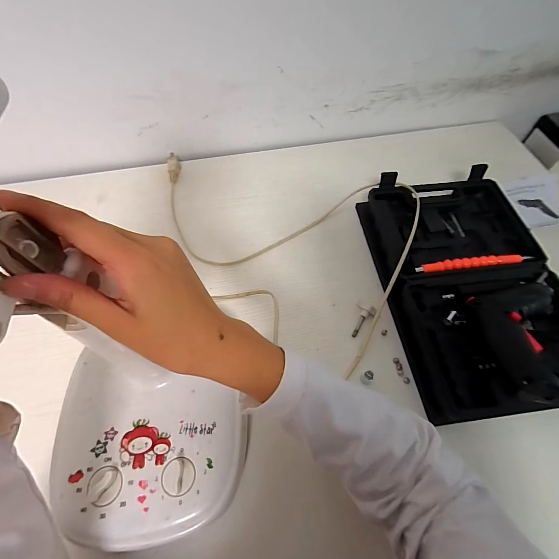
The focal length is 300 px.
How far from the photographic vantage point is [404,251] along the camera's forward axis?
1.334 feet

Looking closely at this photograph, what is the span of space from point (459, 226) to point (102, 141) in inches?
23.25

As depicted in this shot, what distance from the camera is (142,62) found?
1.442 feet

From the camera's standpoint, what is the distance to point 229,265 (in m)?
0.448

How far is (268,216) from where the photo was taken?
1.616 feet

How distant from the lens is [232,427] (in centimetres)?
30.1

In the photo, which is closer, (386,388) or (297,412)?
(297,412)

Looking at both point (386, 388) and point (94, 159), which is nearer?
point (386, 388)

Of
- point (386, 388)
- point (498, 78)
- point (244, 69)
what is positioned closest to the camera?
point (386, 388)

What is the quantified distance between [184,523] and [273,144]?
1.853ft

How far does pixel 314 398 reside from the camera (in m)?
0.212

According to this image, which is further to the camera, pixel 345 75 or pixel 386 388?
pixel 345 75

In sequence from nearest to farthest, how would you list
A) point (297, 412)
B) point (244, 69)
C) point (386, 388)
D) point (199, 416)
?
point (297, 412) → point (199, 416) → point (386, 388) → point (244, 69)

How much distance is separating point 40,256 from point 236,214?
35.1 cm

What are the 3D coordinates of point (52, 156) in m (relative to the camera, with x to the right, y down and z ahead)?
(-0.363, -0.196, 0.480)

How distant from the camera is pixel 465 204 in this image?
477 mm

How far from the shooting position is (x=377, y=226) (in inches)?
17.91

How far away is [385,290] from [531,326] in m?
0.176

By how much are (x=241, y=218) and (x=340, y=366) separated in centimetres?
27.6

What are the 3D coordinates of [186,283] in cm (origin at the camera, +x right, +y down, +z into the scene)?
(-5.6, 0.2, 18.1)

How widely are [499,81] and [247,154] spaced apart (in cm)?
48.4

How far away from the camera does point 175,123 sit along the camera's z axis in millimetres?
509

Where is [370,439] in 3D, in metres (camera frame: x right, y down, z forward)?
(0.067, 0.119, 0.222)
